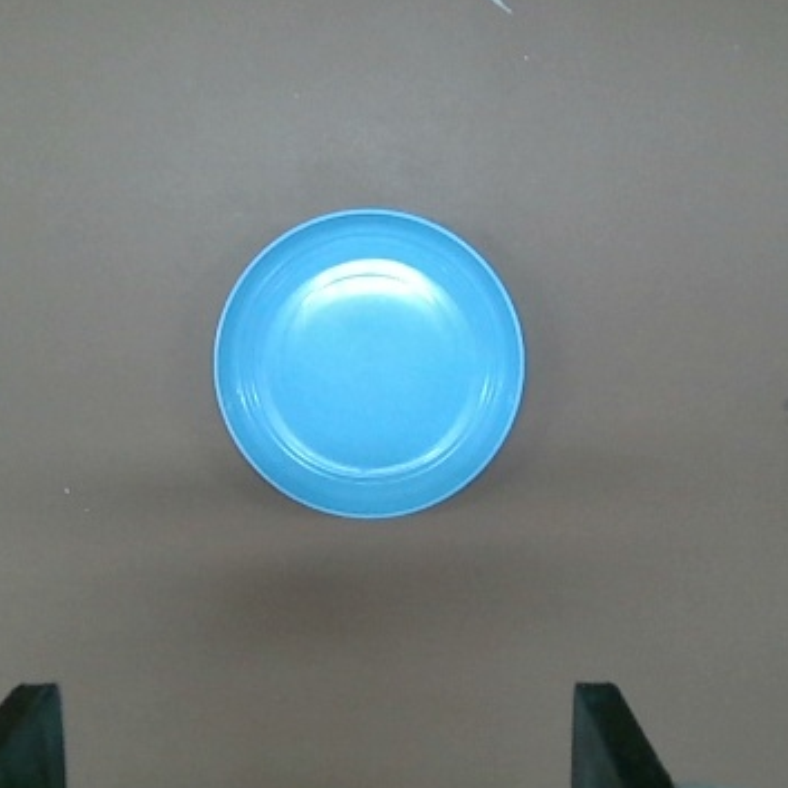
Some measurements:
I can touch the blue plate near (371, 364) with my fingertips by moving 0.7 centimetres to the right, 3.4 centimetres up and 40.8 centimetres forward.
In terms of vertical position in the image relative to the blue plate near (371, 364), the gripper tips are further down.
